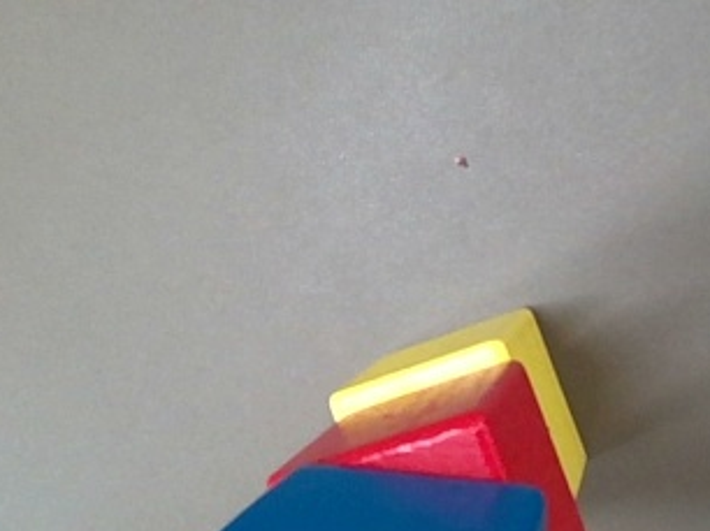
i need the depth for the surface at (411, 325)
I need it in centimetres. ~27.1 cm
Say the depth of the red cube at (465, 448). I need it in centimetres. ~17.2 cm
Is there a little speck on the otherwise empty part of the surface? Yes, a tiny one.
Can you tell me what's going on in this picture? Blue, red and yellow blocks overlap near the bottom of the view, on a plain grey surface with a tiny dark reddish speck.
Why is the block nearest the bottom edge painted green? It's actually blue, not green.
